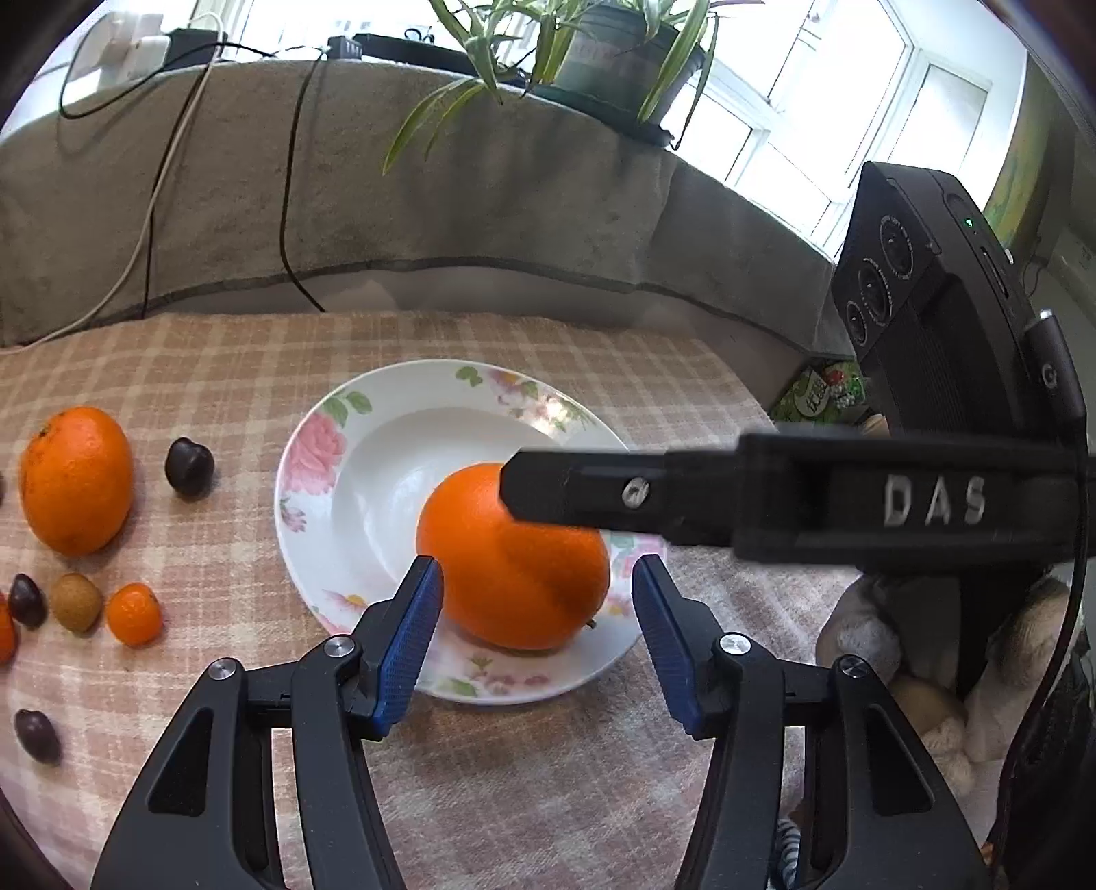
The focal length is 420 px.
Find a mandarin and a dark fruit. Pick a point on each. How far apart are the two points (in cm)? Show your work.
Mandarin: at (522, 585), depth ≈ 12.8 cm
Dark fruit: at (188, 467), depth ≈ 14.5 cm
Gap in the image plane ≈ 16.1 cm
Depth gap = 14.5 - 12.8 = 1.7 cm
Distance = sqrt(gap in the image plane^2 + depth gap^2) = sqrt(16.1^2 + 1.7^2) = 16.2 cm
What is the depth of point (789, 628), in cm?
21.8
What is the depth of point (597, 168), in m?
0.29
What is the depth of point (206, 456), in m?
0.15
